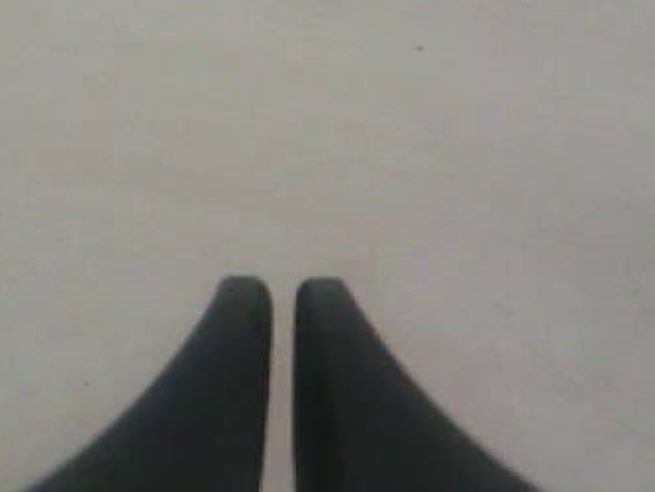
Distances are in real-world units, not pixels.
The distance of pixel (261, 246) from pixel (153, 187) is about 6 centimetres.
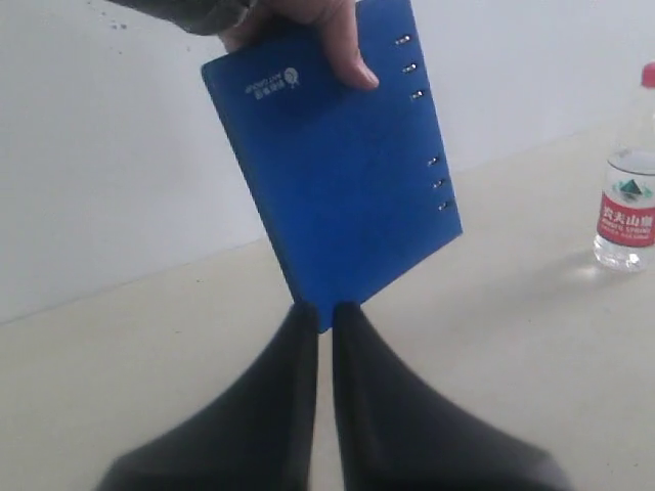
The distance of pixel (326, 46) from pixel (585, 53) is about 74 centimetres.
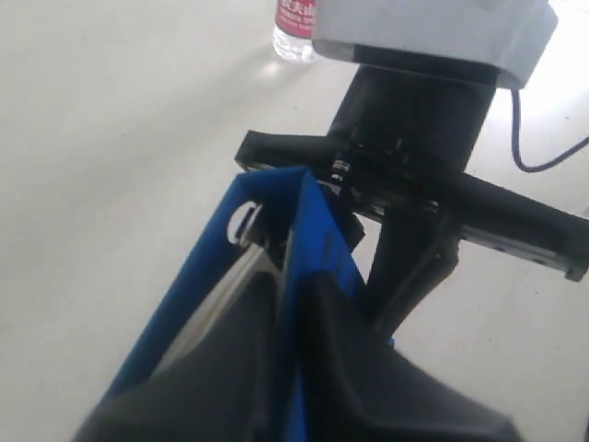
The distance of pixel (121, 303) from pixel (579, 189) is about 47 centimetres.
